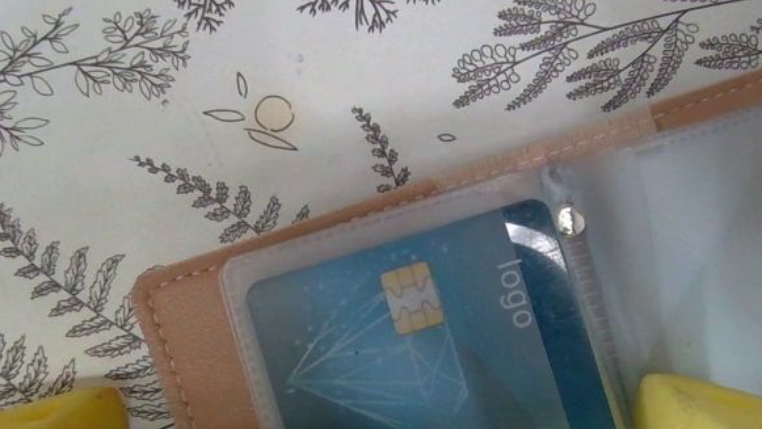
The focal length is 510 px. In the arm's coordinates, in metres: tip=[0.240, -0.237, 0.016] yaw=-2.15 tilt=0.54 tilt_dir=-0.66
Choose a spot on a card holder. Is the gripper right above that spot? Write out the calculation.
Card holder: at (200, 307)
Spot straight below the gripper: (378, 406)
Gap right in the picture ≈ -0.034 m
Gap up in the picture ≈ 0.019 m
Picture right, in the arm's axes = (cos(yaw), sin(yaw)) = (cos(-2.15), sin(-2.15)) = (-0.547, -0.837)
Picture up, in the arm's axes = (-sin(yaw), cos(yaw)) = (0.837, -0.547)
Move = gap right × picture right + gap up × picture up = -0.034 × (-0.547, -0.837) + 0.019 × (0.837, -0.547) = (0.035, 0.018) m
Target = tip + move = (0.240, -0.237) + (0.035, 0.018) = (0.275, -0.219) m
Distance to move = √(0.035² + 0.018²) = 0.039 m
Lined up (within 0.02 m)? 0.039 ≥ 0.02, so no
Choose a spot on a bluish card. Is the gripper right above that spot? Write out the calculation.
Bluish card: at (438, 388)
Spot straight below the gripper: (378, 406)
Gap right in the picture ≈ 0.010 m
Gap up in the picture ≈ 0.005 m
Picture right, in the arm's axes = (cos(yaw), sin(yaw)) = (cos(-2.15), sin(-2.15)) = (-0.547, -0.837)
Picture up, in the arm's axes = (-sin(yaw), cos(yaw)) = (0.837, -0.547)
Move = gap right × picture right + gap up × picture up = 0.010 × (-0.547, -0.837) + 0.005 × (0.837, -0.547) = (-0.001, -0.011) m
Target = tip + move = (0.240, -0.237) + (-0.001, -0.011) = (0.239, -0.248) m
Distance to move = √((-0.001)² + (-0.011)²) = 0.011 m
Lined up (within 0.02 m)? 0.011 < 0.02, so yes
